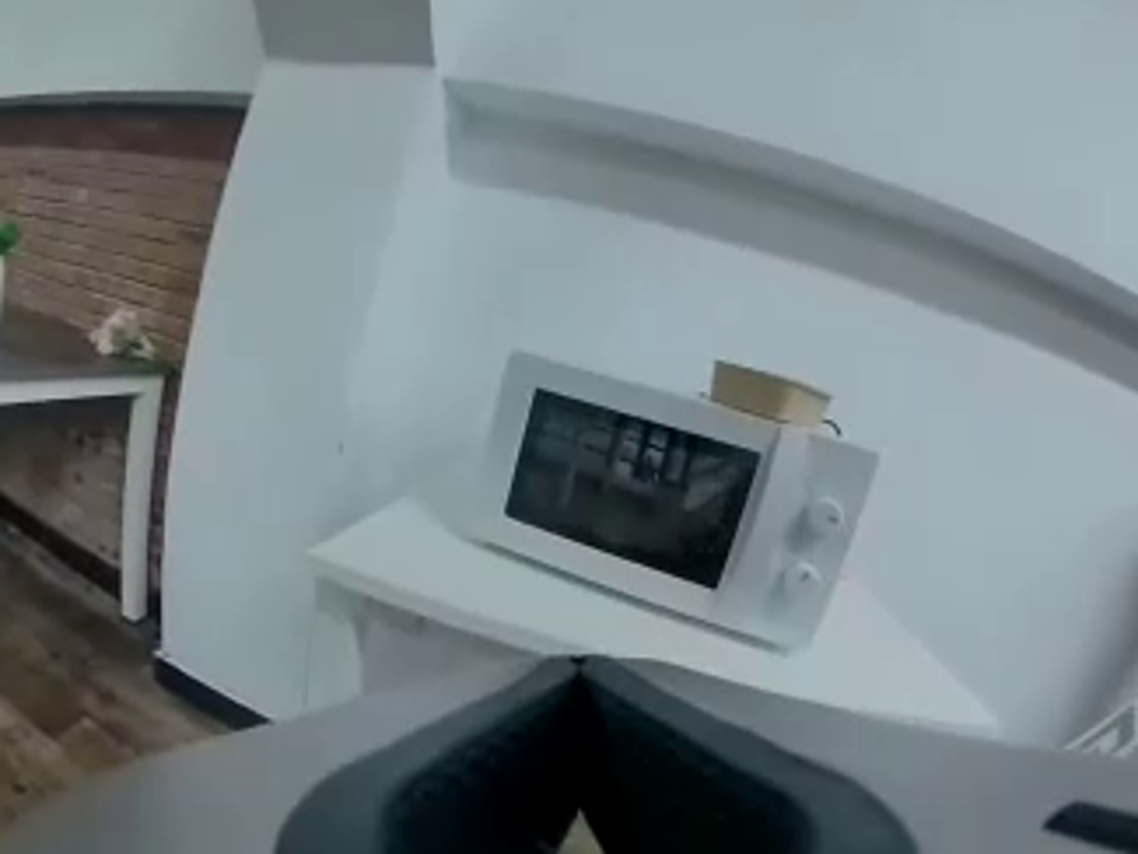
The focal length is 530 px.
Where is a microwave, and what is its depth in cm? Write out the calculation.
Pixel: (684, 502)
Opposite edges: (492, 436), (844, 553)
Apparent size = √((844 − 492)² + (553 − 436)²) = 371 px
Physical size ≈ 42.1 cm
Distance from the camera = focal length × physical size / apparent size = 530 × 42.1 / 371 = 60.1 cm
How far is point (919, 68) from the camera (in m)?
0.80
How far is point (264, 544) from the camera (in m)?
0.96
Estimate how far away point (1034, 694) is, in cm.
100.6
